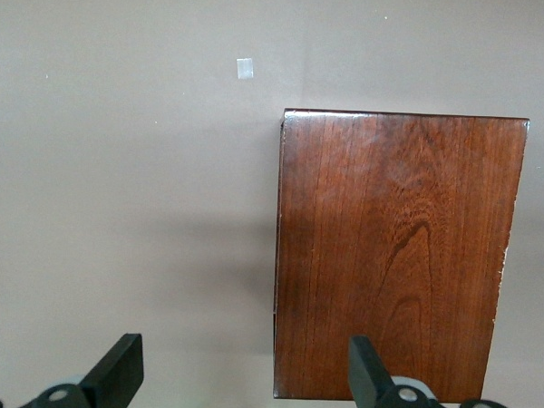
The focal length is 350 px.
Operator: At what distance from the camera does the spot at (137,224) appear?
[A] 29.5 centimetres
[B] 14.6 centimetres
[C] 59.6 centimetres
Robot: [C] 59.6 centimetres
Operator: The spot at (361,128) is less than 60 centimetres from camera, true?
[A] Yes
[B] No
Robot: [A] Yes
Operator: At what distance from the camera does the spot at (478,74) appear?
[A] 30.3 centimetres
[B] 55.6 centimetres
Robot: [B] 55.6 centimetres
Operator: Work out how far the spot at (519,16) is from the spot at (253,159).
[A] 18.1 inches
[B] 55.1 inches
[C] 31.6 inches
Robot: [A] 18.1 inches
